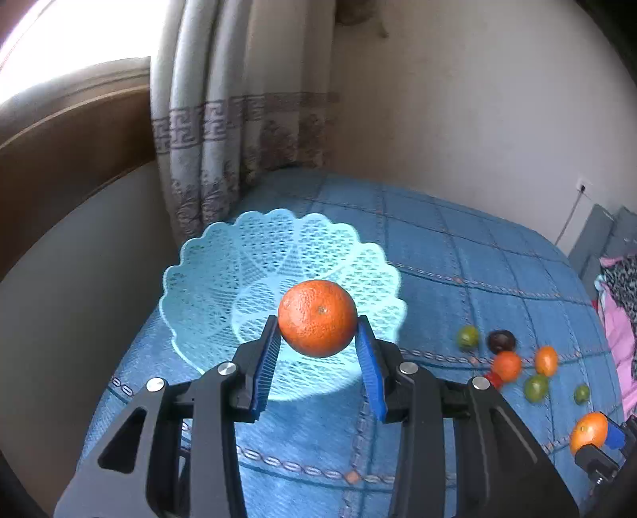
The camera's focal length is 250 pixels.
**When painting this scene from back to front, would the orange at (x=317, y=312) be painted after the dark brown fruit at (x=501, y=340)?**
yes

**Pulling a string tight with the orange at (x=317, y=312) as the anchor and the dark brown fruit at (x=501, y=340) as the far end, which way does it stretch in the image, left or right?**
right

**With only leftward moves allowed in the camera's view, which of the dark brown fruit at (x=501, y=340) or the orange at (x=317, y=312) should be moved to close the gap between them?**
the dark brown fruit

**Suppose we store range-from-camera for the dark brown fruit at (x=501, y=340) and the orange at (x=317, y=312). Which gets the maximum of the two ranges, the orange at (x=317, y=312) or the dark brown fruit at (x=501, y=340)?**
the dark brown fruit

